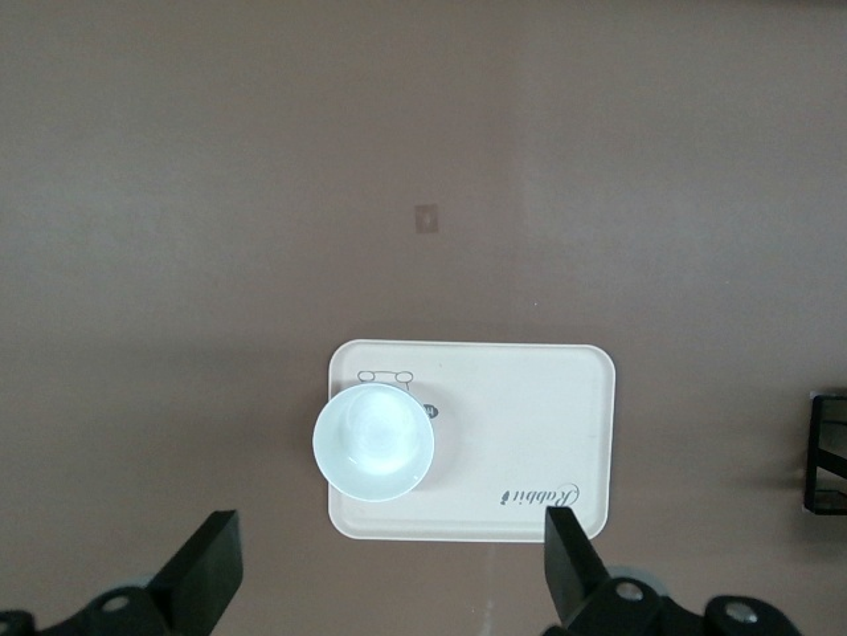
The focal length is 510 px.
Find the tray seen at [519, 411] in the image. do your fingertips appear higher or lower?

lower

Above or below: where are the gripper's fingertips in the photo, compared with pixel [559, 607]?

above

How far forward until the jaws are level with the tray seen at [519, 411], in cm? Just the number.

39.0

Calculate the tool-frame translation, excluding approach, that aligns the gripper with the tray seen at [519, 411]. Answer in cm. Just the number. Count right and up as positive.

[+10.9, -6.7]

